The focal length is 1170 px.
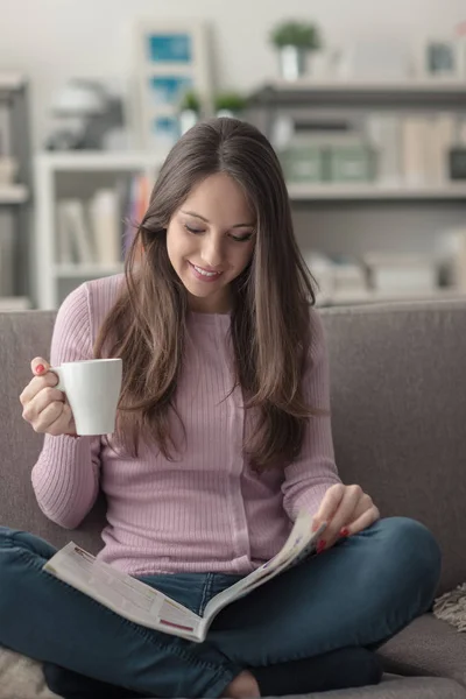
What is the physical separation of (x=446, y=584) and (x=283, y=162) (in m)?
2.72

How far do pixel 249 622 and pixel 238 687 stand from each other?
0.09 m

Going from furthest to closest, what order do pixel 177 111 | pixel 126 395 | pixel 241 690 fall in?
pixel 177 111 → pixel 126 395 → pixel 241 690

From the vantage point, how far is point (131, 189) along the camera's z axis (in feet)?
13.9

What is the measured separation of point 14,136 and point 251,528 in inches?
116

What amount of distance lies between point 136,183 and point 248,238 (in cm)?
258

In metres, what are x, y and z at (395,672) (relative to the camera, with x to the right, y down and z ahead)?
(0.23, 0.45, 1.63)

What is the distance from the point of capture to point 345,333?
6.31 feet

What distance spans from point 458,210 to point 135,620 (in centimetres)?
366

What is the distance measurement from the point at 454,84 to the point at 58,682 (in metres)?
3.55

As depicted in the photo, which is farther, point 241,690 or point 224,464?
point 224,464

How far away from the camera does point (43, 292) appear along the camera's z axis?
4289 mm

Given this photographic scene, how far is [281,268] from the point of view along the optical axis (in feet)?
5.62

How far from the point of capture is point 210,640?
4.76 feet

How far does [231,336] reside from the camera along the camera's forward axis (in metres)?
1.79

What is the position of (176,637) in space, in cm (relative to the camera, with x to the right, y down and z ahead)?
(-7, 35, 143)

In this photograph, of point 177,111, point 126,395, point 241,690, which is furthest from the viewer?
point 177,111

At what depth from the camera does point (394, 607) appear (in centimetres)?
144

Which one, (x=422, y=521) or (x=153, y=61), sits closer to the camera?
(x=422, y=521)

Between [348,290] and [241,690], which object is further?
[348,290]

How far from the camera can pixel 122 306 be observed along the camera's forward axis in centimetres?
173

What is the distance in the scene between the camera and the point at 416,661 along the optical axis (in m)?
1.60

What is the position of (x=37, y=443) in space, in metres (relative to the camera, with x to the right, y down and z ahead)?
(-0.30, 0.14, 1.78)
